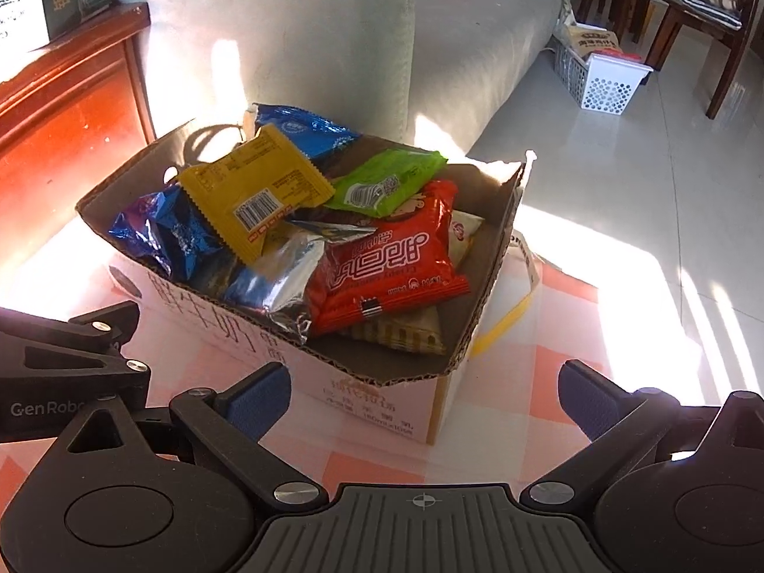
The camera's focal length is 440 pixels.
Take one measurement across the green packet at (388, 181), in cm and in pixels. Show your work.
Actual size: about 7.7 cm
Opposite edges: (340, 210), (438, 152)
Size in the image = sqrt((438 - 340)^2 + (210 - 152)^2) = 114 px
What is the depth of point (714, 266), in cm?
85.2
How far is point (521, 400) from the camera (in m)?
0.267
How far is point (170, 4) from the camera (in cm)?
31.9
